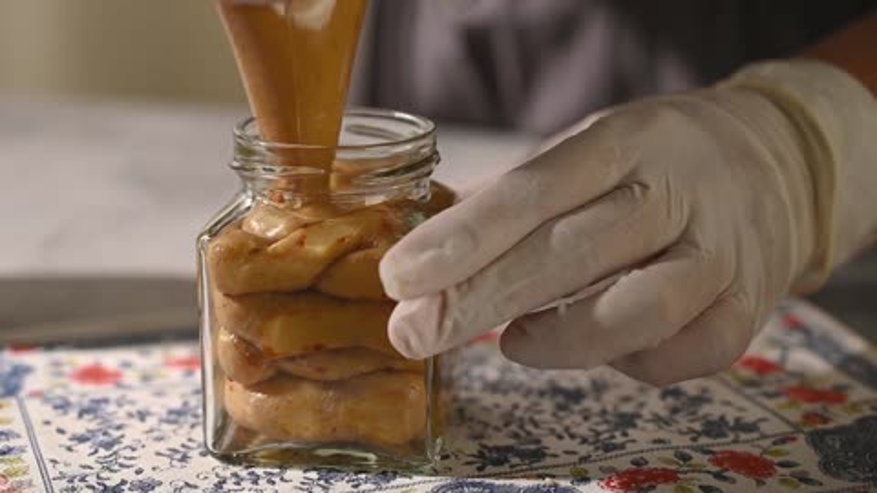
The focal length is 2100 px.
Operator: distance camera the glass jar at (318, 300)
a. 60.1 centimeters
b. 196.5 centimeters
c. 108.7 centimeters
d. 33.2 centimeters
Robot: a
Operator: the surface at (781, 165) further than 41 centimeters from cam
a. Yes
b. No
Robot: a
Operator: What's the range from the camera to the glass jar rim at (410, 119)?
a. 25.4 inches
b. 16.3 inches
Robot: a
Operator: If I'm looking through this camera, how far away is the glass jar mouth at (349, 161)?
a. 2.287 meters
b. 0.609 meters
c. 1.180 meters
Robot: b
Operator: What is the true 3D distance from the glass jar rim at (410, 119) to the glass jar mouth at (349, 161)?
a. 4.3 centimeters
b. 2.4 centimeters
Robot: a
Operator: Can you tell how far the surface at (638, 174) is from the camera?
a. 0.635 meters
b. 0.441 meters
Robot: a
